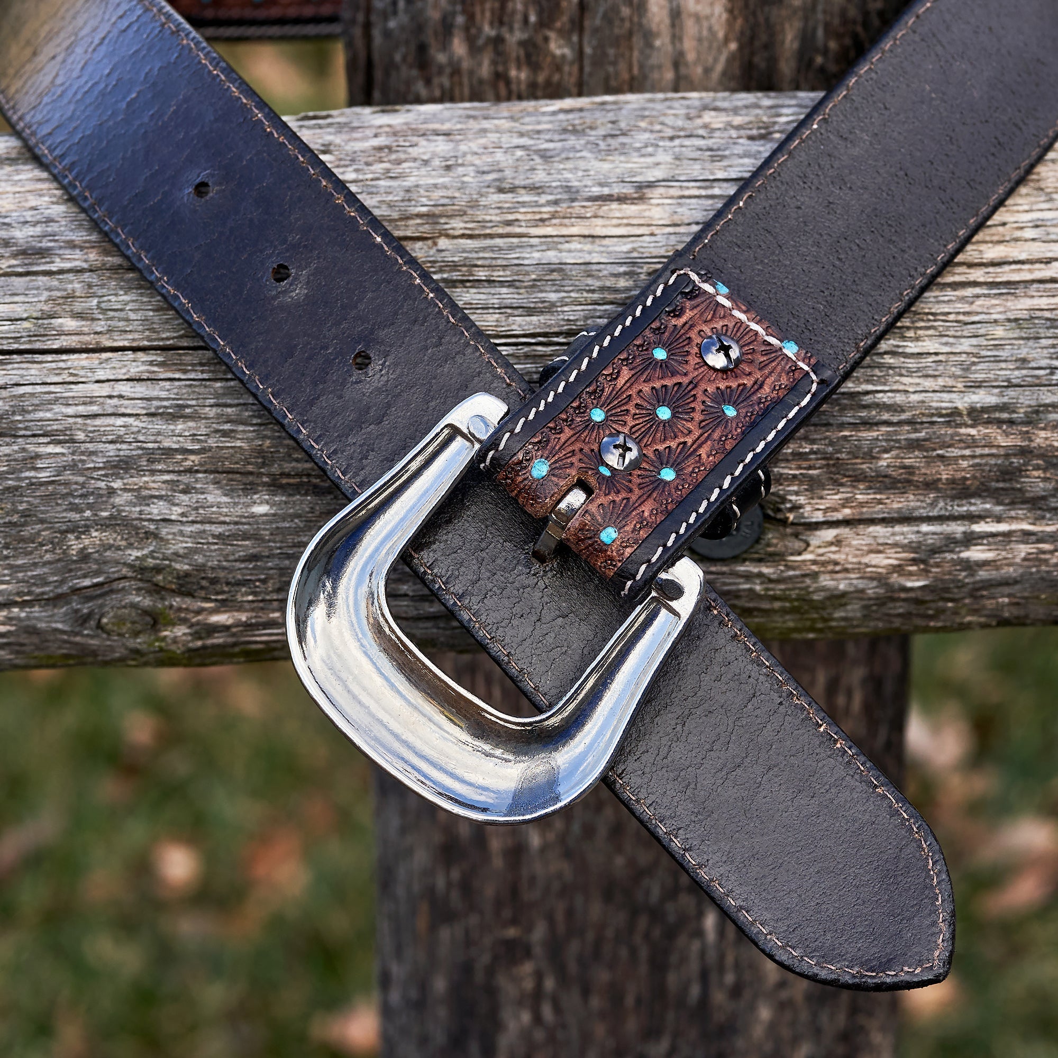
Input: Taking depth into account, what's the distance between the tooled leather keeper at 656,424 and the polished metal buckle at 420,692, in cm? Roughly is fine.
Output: about 7 cm
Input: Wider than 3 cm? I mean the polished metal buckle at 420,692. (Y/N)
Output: Y
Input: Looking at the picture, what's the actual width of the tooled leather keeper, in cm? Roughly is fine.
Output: about 4 cm
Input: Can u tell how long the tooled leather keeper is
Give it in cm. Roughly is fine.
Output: about 6 cm
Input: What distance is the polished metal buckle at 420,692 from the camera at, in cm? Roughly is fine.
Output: about 27 cm
